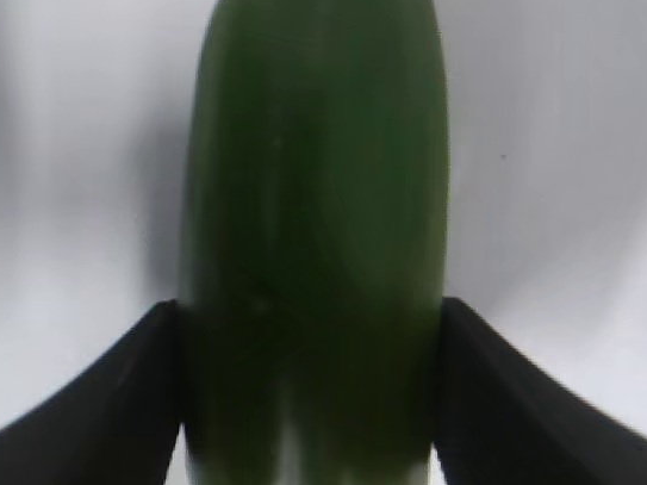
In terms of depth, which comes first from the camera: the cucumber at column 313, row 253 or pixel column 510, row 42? the cucumber at column 313, row 253
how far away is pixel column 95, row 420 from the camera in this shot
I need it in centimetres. 7.7 cm
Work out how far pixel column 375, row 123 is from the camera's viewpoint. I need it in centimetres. 8.8 cm
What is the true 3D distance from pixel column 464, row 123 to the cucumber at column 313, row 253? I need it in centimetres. 4.7 cm
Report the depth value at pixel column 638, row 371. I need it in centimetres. 13.1 cm
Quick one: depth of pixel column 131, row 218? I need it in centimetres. 12.9 cm
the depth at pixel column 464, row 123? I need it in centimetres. 11.6 cm
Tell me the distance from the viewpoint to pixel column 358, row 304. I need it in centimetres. 9.1 cm
